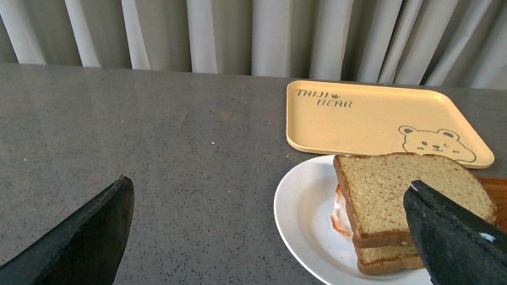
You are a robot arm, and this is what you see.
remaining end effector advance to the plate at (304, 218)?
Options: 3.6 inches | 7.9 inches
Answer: 7.9 inches
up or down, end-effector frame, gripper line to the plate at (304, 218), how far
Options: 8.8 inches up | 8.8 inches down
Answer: 8.8 inches down
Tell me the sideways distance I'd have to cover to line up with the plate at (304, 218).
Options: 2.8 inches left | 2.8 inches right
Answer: 2.8 inches right
